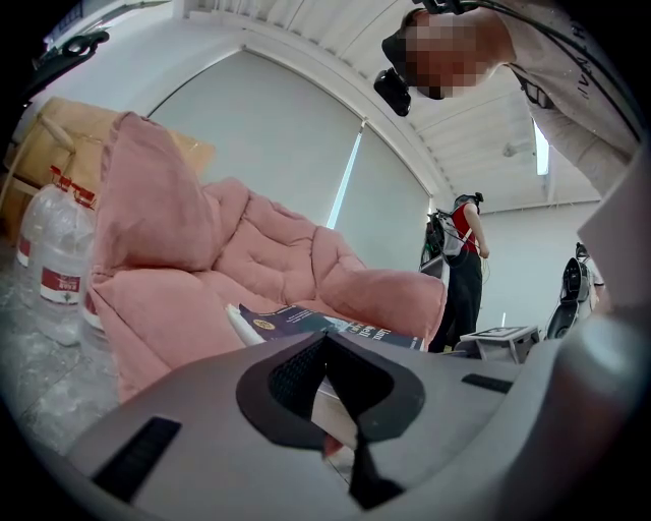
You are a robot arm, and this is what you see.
Estimate the distance between the camera and the spot at column 348, row 351. I need it in inches.
=> 3.1
Work out how far the spot at column 259, row 214 is from the camera's viewpoint. I need it in inches.
=> 23.4
If I'm looking through this camera, how far away is the spot at column 209, row 232, in inches?
=> 9.0
In this picture, how far from the camera is the spot at column 371, row 294, in inches?
=> 13.1
How far from the camera would you say the spot at column 358, row 313 is, in inches?
=> 13.4
Can you measure the spot at column 259, row 214 to the spot at column 302, row 216, in inches?
=> 8.9
